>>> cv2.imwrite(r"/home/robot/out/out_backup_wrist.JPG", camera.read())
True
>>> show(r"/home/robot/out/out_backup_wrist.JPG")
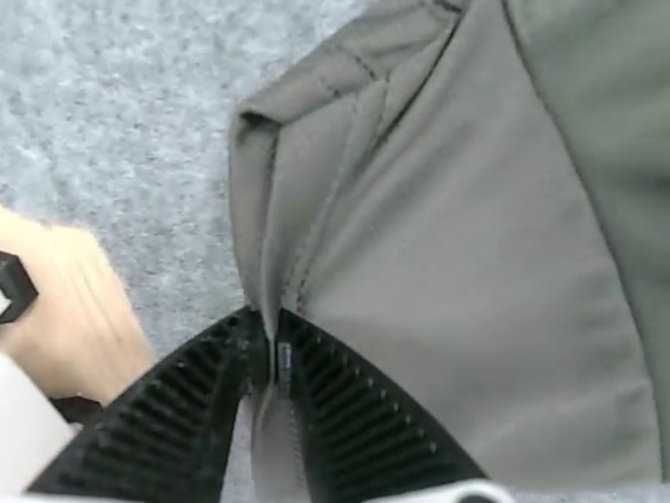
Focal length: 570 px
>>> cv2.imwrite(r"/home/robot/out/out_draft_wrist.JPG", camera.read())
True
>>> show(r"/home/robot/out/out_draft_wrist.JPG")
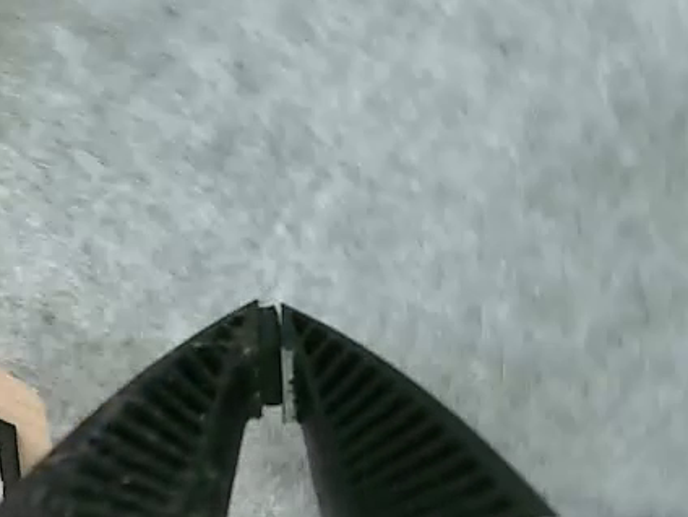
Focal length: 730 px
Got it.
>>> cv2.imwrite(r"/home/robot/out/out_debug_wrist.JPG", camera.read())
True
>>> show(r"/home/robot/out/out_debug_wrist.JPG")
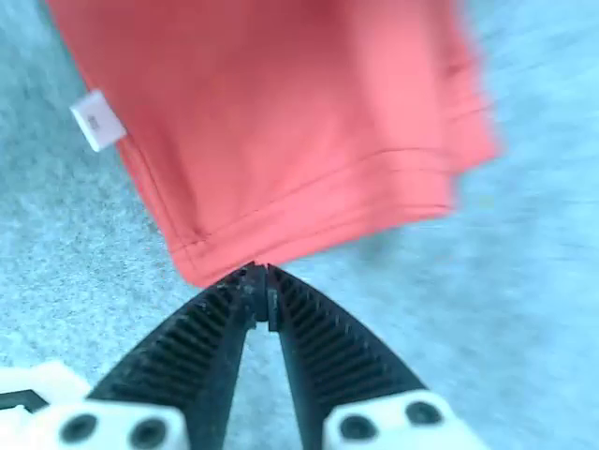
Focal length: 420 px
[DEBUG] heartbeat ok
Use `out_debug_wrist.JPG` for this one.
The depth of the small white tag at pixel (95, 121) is 6.9 inches.
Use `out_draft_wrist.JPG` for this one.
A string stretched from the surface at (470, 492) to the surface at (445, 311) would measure 6.1 inches.
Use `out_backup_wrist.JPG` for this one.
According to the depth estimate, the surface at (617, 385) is 6.0 inches from the camera.
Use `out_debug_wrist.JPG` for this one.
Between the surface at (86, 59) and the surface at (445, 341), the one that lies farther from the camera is the surface at (445, 341).
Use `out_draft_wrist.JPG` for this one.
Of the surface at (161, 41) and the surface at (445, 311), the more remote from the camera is the surface at (445, 311).
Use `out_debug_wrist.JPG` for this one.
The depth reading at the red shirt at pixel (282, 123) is 7.2 inches.
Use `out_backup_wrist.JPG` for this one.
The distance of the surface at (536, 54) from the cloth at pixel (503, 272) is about 2.0 inches.
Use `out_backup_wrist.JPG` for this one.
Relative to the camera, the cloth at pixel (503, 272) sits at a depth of 5.5 inches.
